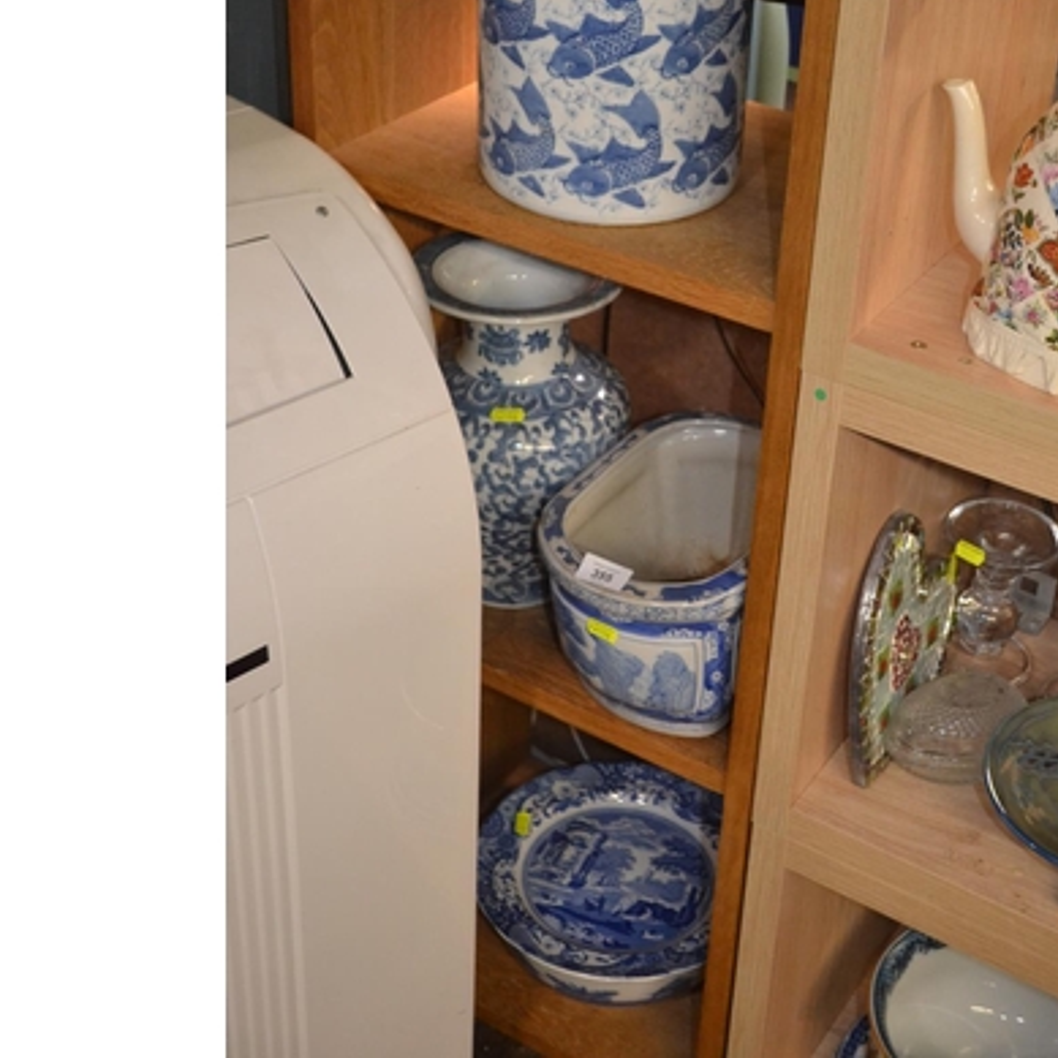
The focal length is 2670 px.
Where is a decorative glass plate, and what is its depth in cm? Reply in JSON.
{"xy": [893, 637], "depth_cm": 192.3}
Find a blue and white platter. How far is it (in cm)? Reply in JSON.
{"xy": [605, 879], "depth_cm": 225.4}
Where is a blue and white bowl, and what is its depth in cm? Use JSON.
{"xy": [656, 569], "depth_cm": 209.6}
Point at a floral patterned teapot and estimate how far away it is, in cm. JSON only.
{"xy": [1053, 243], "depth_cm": 165.6}
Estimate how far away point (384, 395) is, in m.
1.683
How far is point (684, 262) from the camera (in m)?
1.796
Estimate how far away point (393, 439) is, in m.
1.679
